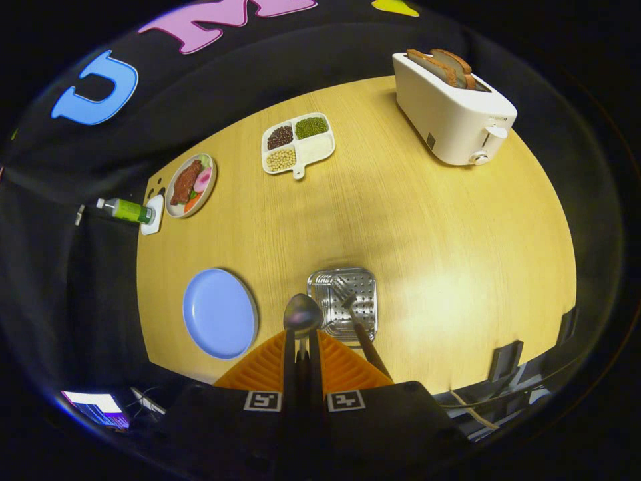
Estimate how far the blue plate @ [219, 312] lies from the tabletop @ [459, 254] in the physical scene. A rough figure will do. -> The distance from the tabletop @ [459, 254] to the blue plate @ [219, 312] is 45 cm.
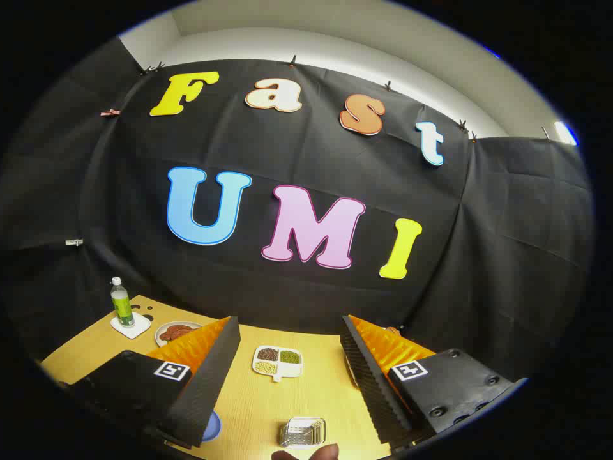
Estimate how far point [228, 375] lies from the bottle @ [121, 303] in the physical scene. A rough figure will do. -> The distance from the bottle @ [121, 303] to point [228, 375] is 44 cm.
